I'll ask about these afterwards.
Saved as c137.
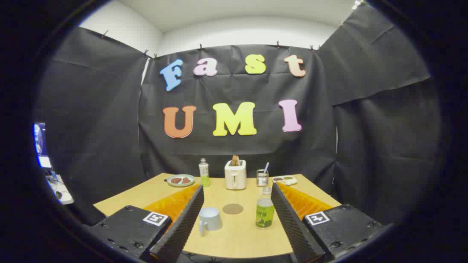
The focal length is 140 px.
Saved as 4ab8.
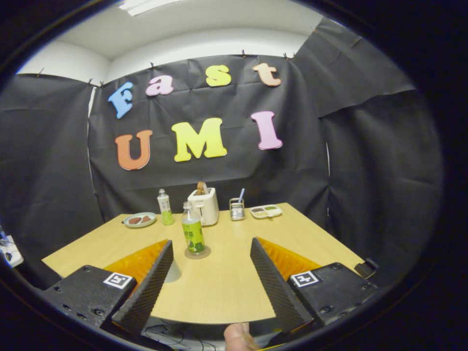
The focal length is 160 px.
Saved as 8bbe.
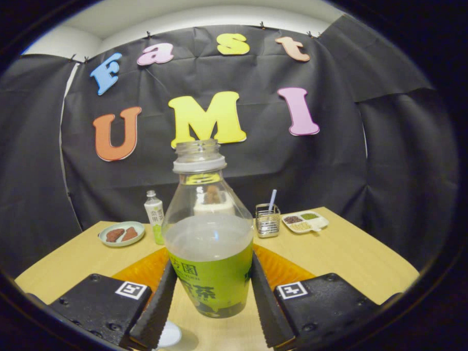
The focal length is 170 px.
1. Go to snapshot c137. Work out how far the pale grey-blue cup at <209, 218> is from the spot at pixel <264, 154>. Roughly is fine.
77cm
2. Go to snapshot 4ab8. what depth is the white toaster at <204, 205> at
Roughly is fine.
69cm
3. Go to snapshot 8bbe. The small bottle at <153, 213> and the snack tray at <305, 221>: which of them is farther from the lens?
The snack tray
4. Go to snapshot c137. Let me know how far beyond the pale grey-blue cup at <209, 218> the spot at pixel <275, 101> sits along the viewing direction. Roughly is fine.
75cm
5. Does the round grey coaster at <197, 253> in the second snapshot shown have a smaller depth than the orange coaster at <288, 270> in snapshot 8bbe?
No
